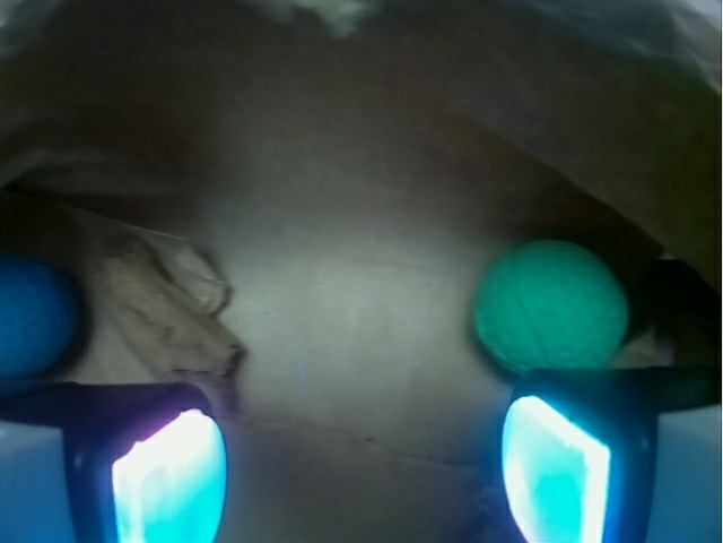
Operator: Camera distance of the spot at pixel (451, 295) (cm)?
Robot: It's roughly 12.9 cm from the lens.
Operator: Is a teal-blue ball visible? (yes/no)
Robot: Yes
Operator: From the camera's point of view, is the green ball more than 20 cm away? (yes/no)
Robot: No
